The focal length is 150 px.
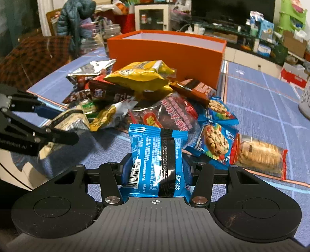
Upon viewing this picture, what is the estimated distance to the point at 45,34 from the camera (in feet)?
4.288

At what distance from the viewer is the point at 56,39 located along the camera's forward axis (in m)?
0.825

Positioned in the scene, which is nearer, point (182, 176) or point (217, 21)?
point (182, 176)

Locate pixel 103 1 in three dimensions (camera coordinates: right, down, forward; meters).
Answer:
(-0.816, -1.927, 1.607)

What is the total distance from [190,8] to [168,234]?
1.989m

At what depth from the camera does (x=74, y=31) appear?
1.070m

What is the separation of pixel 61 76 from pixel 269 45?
65.94 inches

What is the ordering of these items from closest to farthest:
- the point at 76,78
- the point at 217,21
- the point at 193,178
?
the point at 193,178 → the point at 76,78 → the point at 217,21

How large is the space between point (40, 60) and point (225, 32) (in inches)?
73.36

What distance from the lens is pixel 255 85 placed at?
1.149 feet

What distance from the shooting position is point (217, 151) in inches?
6.38

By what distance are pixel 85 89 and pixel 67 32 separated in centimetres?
139.7

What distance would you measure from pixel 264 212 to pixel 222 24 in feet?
5.836

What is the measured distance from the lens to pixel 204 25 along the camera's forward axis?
4.071 ft

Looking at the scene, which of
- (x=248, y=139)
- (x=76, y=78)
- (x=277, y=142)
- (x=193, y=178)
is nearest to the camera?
(x=193, y=178)

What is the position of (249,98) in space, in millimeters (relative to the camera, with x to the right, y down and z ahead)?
(226, -64, 299)

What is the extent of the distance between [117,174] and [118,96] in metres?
0.153

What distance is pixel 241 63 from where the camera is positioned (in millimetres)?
1214

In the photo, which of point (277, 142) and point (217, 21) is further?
point (217, 21)

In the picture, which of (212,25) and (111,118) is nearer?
(111,118)

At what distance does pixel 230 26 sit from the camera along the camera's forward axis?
1.181m

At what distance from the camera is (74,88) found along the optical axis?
11.63 inches

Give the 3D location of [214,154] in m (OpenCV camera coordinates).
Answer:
(0.070, 0.034, 0.162)
